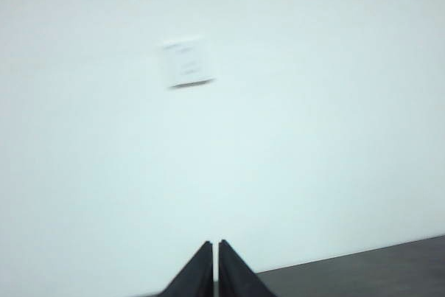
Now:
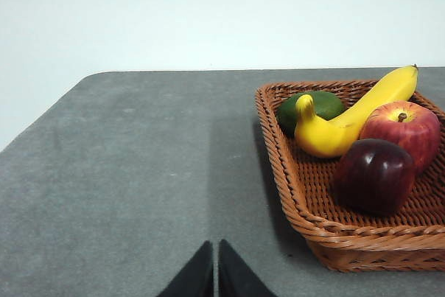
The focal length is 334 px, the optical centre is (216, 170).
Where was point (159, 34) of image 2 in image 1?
[119, 274]
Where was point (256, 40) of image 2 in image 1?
hidden
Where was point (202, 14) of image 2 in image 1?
[155, 252]
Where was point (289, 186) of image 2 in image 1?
out of view
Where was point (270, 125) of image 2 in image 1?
out of view
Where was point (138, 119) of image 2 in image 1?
out of view
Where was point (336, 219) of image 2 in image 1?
out of view
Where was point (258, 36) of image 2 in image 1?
hidden
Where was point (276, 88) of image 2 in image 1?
out of view
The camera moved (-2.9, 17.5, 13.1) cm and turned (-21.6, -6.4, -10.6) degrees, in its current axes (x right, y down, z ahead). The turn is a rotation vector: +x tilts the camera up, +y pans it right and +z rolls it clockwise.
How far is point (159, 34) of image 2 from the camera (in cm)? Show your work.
Same point in image 1: (119, 274)
Lens distortion: small
Corrected for the turn = (119, 274) rotated by (21.6, 6.4, 10.6) degrees = (156, 130)
Shift in y = 130 - 34 = 96 px
Pixels from centre = 130 - 170 = -40 px
Depth = (focal length × move down - pixels from centre × move ahead) / shift = (334 × 17.5 - (-40) × 13.1) / 96 = (5845 - (-524)) / 96 = 6369 / 96 = 66.3 cm
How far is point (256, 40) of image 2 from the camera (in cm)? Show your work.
Same point in image 1: hidden, so can't triangulate
Depth ≈ 67.9 cm
